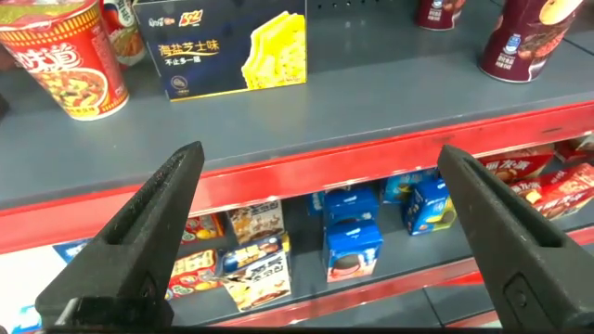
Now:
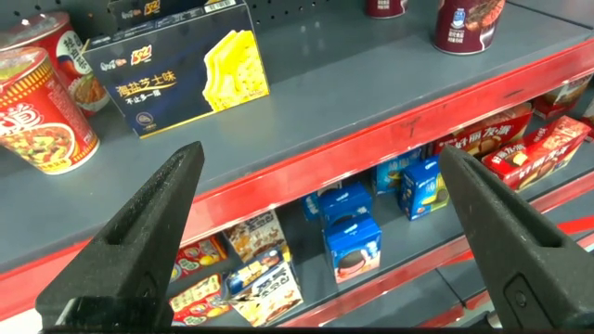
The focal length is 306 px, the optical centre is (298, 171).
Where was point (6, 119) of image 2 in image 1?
[48, 55]
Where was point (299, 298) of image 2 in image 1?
[287, 289]
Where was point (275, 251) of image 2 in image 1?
[274, 239]
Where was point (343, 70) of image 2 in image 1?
[384, 73]
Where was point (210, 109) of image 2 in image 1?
[245, 86]
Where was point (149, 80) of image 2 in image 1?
[193, 45]
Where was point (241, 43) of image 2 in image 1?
[291, 26]
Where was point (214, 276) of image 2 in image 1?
[209, 251]
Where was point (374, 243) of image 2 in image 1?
[373, 250]
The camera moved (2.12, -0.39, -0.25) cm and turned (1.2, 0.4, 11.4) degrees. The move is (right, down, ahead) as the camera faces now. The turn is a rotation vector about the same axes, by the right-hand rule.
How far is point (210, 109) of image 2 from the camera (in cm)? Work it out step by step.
Match in image 1: (245, 86)
Lens distortion: small
Corrected for the turn = (245, 86) rotated by (-1.2, -0.4, -11.4) degrees = (228, 105)
Shift in x = 228 − 210 = 18 px
Pixels from centre = 228 − 298 = -70 px
Depth = (focal length × move right − pixels from centre × move ahead) / shift = (306 × 2.12 − (-70) × (-0.25)) / 18 = (648.72 − 17.5) / 18 = 631.22 / 18 = 35.1 cm
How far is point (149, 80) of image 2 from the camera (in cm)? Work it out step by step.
Match in image 1: (193, 45)
Lens distortion: small
Corrected for the turn = (193, 45) rotated by (-1.2, -0.4, -11.4) degrees = (169, 75)
Shift in x = 169 − 149 = 20 px
Pixels from centre = 169 − 298 = -129 px
Depth = (focal length × move right − pixels from centre × move ahead) / shift = (306 × 2.12 − (-129) × (-0.25)) / 20 = (648.72 − 32.25) / 20 = 616.47 / 20 = 30.8 cm
